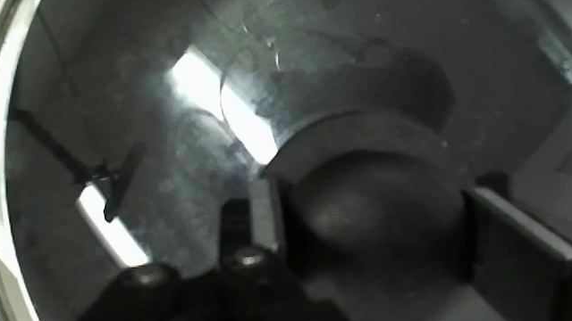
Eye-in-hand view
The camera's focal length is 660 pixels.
Operator: Can you tell how far the spot at 366,23 is from the camera? Answer in inches.
Robot: about 8.9 in
Operator: How far away does the spot at 377,180 sit from the point where this was shot? Answer in inches.
Robot: about 6.3 in
Operator: What's the range from the camera to the black knob at pixel 381,209? Answer in inches.
Robot: about 6.1 in
